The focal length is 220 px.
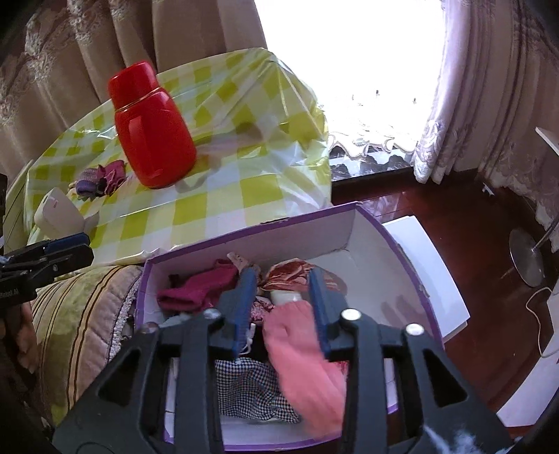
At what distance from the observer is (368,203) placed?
1118mm

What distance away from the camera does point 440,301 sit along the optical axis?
26.0 centimetres

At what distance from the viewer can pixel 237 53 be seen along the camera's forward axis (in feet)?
1.729

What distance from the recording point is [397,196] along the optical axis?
111.4 centimetres

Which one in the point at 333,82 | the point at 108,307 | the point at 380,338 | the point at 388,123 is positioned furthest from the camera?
the point at 388,123

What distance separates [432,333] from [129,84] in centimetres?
52.2

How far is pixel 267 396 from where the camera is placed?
0.184 m

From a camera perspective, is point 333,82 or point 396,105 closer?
point 333,82

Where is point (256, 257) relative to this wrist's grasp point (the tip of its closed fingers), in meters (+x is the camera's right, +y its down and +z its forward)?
(-0.037, 0.019, 0.167)

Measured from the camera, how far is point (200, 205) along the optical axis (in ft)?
1.014

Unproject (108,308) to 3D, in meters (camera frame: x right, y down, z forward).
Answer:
(-0.208, 0.108, 0.177)

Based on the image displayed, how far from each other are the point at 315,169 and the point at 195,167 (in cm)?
22.1

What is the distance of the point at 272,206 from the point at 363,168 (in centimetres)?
98.7

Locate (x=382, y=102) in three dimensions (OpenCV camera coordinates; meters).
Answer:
(0.484, -0.560, 0.854)

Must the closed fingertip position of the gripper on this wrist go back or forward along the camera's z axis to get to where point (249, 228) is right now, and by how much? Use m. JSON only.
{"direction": "forward", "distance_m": 0.129}

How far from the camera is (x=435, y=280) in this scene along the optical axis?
28.4 centimetres

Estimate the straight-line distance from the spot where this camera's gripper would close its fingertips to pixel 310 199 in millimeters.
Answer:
175

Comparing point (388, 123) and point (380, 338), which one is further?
point (388, 123)

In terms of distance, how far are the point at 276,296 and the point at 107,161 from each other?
662mm

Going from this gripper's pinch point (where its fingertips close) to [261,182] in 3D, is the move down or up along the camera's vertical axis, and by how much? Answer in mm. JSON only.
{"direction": "up", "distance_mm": 89}

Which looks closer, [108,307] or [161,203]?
[108,307]

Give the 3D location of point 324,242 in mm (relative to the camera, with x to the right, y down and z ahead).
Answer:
(63, 37, 317)

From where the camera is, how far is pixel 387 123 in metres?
0.958

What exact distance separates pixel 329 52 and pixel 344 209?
2.439 feet

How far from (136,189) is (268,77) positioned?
13.62 inches

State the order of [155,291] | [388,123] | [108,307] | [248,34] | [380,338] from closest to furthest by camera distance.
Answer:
[380,338], [108,307], [155,291], [248,34], [388,123]

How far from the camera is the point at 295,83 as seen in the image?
361 millimetres
